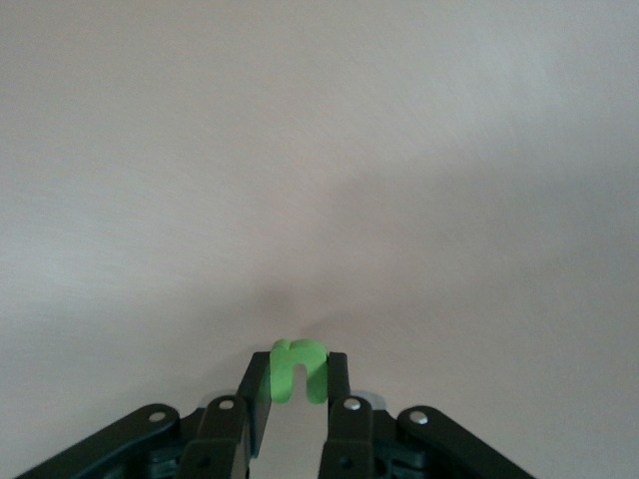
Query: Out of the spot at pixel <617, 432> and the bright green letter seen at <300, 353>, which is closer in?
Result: The bright green letter seen at <300, 353>, I think.
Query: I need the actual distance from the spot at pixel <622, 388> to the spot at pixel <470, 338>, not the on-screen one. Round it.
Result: roughly 8 cm
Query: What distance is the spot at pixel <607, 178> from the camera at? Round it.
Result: Roughly 18 cm.
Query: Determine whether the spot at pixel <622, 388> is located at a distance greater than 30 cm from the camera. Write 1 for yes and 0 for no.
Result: 0
